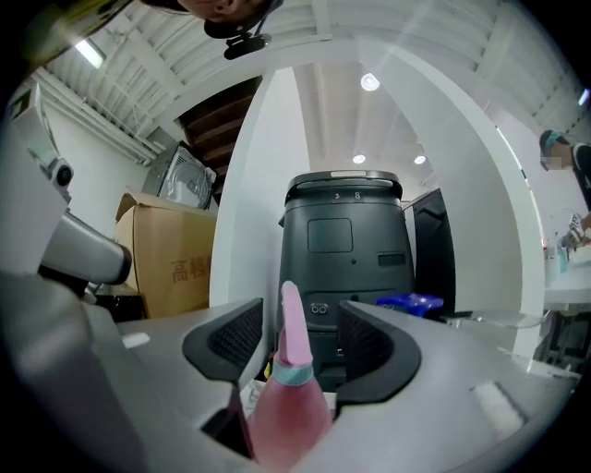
What distance separates the dark grey bin located at (343, 241) from the camera in m?

0.46 m

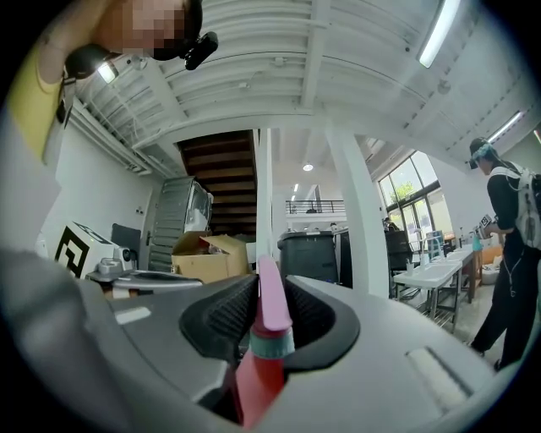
What distance separates the surface at (240, 191) from the camera in m?

2.31 m

